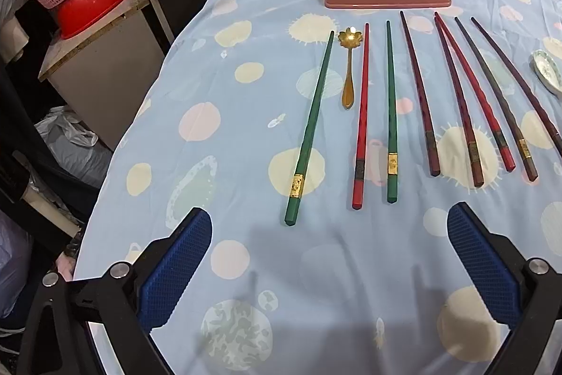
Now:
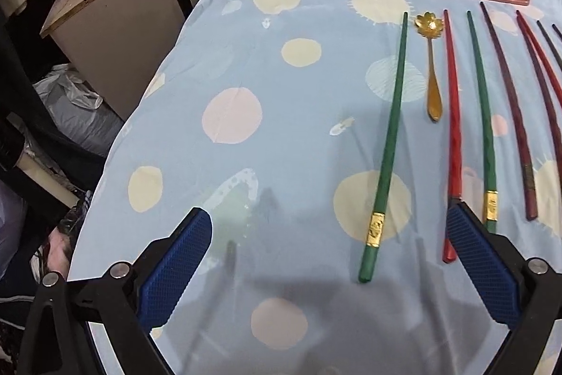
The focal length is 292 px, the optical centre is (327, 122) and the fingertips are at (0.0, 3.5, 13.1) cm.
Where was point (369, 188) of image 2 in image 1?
[294, 159]
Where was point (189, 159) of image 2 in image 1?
[170, 155]
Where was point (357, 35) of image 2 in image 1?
[292, 54]
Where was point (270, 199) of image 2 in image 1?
[225, 173]
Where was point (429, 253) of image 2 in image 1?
[340, 201]
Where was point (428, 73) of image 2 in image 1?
[346, 74]
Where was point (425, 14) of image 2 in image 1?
[346, 30]
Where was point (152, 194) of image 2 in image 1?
[144, 182]
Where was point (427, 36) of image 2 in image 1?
[348, 47]
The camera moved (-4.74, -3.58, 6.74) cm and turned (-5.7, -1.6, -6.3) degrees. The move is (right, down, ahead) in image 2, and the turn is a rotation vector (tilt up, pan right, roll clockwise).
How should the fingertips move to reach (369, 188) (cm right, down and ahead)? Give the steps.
Same point in image 1: (294, 159)
Lens distortion: small
With the camera's turn undone = (294, 159) rotated by (5.7, 1.6, 6.3) degrees = (300, 126)
Parallax in x = 300 - 369 = -69 px
Pixels from centre = 300 - 327 = -27 px
Depth = (focal length * move right - pixels from centre * move ahead) / parallax = (292 * (-4.74) - (-27) * 6.74) / (-69) = (-1384.08 - (-181.98)) / (-69) = -1202.1 / (-69) = 17.4 cm
Right of the camera = (x - centre x) * depth / focal length = (369 - 327) * 17.4 / 292 = 2.5 cm
Down from the camera = (y - centre y) * depth / focal length = (188 - 122) * 17.4 / 292 = 3.9 cm
Offset = (right, down, depth) - fingertips = (2.5, 3.9, 17.4) - (0.0, 3.5, 13.1) = (2.5, 0.4, 4.3) cm
Between the fingers? no
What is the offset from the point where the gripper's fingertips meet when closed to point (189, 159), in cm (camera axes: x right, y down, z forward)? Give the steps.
Same point in image 1: (170, 155)
Lens distortion: large, but it has little effect on this depth
With the camera's turn undone = (170, 155) rotated by (5.7, 1.6, 6.3) degrees = (180, 109)
Parallax in y = 109 - 159 = -50 px
Pixels from centre = 109 - 122 = -13 px
Depth = (focal length * move down - pixels from centre * move ahead) / parallax = (292 * (-3.58) - (-13) * 6.74) / (-50) = (-1045.36 - (-87.62)) / (-50) = -957.74 / (-50) = 19.2 cm
Right of the camera ≈ -9.9 cm
Down from the camera ≈ 2.7 cm
Offset = (right, down, depth) - fingertips = (-9.9, 2.7, 19.2) - (0.0, 3.5, 13.1) = (-9.9, -0.8, 6.1) cm
Between the fingers? no
